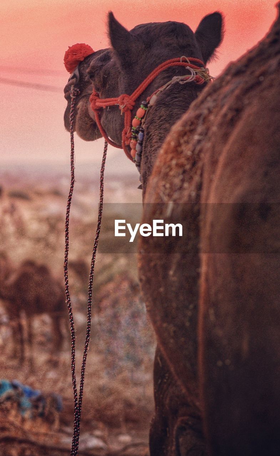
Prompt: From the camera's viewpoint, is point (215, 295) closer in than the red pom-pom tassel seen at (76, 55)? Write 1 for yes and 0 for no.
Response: 1

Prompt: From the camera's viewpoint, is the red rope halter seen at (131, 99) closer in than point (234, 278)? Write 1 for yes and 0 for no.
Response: 0

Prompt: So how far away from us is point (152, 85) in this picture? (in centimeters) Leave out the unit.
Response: 179.3

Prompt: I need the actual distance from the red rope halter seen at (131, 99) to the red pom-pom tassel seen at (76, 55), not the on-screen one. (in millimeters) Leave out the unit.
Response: 314

